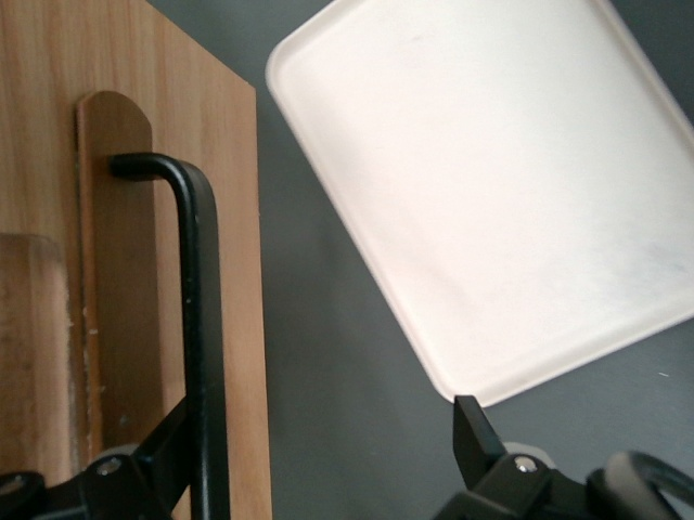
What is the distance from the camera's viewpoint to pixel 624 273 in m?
0.340

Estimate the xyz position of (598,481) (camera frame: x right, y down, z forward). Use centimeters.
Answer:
(5.3, 4.8, 9.0)

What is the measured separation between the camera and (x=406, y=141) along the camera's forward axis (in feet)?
1.245

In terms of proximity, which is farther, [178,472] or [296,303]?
[296,303]

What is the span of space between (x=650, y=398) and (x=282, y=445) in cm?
33.8

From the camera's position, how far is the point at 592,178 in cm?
34.3

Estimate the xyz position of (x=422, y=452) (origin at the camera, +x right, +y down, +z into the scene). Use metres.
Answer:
(0.066, 0.180, 0.391)

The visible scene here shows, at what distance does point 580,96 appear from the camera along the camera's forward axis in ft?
1.122

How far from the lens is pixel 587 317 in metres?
0.349

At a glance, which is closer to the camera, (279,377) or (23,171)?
(23,171)

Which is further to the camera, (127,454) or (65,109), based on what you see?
(65,109)

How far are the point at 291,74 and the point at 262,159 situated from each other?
8.7cm

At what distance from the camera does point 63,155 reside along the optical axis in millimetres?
126

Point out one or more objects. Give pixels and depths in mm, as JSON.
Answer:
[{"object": "handle bar", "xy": [203, 325], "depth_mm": 124}]

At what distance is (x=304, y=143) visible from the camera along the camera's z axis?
40.3 centimetres

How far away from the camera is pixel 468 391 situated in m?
0.376

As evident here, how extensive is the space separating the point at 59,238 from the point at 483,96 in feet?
1.117

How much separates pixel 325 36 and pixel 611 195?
0.291m
